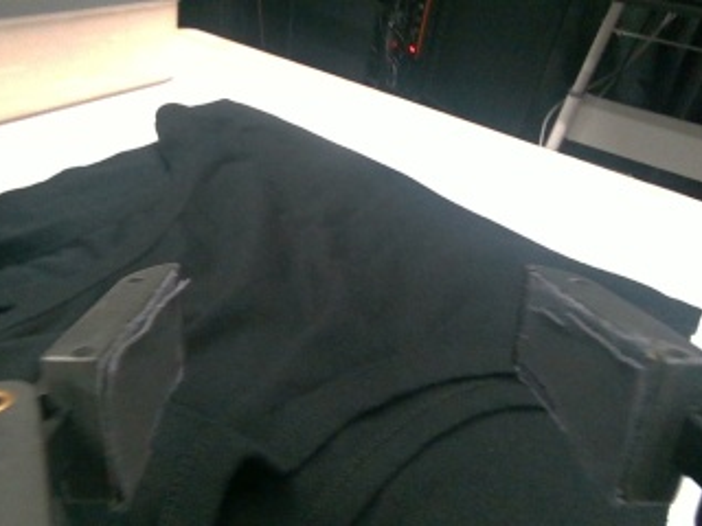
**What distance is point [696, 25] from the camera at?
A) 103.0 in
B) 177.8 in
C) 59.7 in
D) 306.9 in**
C

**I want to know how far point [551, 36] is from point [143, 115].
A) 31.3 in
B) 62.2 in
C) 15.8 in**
B

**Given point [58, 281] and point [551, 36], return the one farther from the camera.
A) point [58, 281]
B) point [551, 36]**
B

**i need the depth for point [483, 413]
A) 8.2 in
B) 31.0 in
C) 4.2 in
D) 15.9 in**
A

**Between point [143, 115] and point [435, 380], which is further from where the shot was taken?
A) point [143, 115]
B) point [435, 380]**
A

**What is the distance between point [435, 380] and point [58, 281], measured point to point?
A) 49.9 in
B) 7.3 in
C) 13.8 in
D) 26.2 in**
B

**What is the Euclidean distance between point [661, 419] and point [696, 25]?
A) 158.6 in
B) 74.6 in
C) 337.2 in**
B

